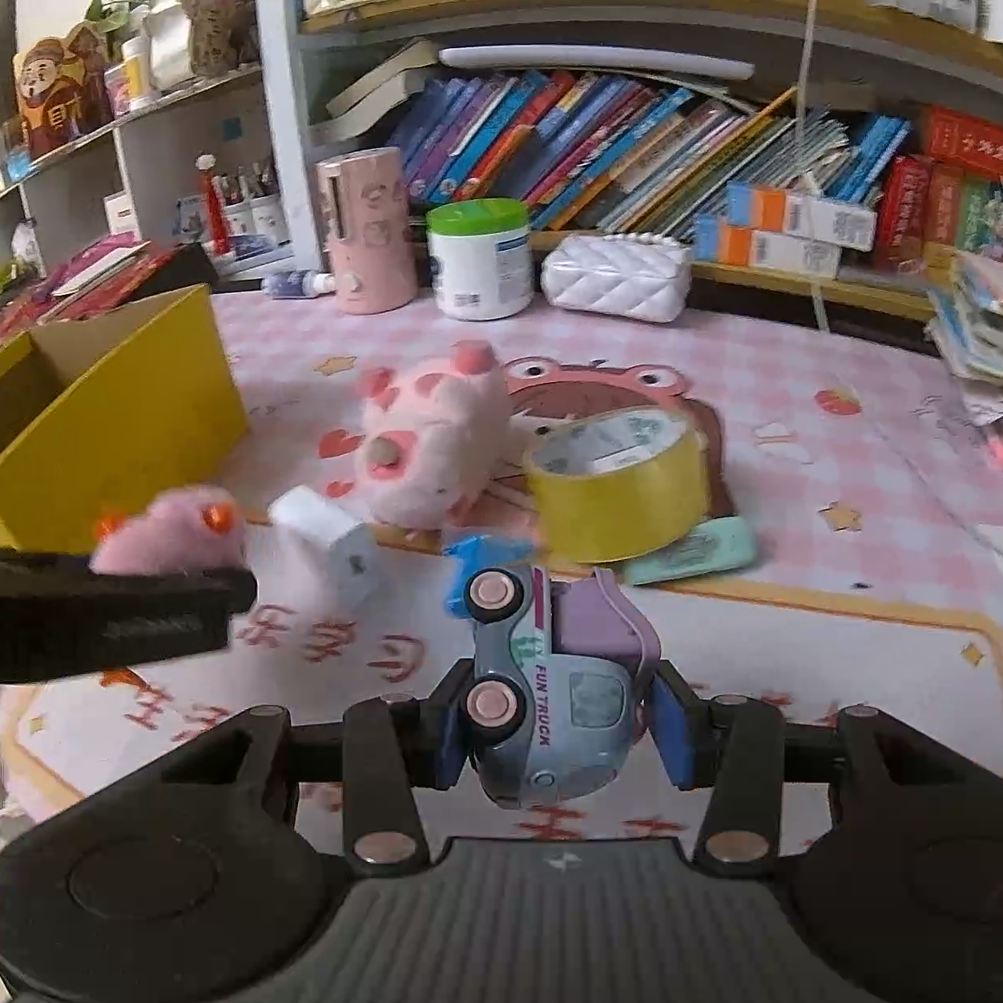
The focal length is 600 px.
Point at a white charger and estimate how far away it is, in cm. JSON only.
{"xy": [326, 537], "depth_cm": 25.9}
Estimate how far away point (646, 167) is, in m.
0.550
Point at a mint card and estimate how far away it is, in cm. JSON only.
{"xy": [694, 549], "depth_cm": 28.6}
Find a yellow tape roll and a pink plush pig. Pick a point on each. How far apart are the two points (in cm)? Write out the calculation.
Yellow tape roll: at (618, 489), depth ≈ 26.5 cm
Pink plush pig: at (430, 437), depth ≈ 28.5 cm
Gap across the image ≈ 9.3 cm
Depth gap = 28.5 − 26.5 = 2.0 cm
Straight-line distance = √(gap across the image² + depth gap²) = √(9.3² + 2.0²) = 9.5 cm
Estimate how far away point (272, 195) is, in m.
0.761
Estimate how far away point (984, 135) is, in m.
0.410
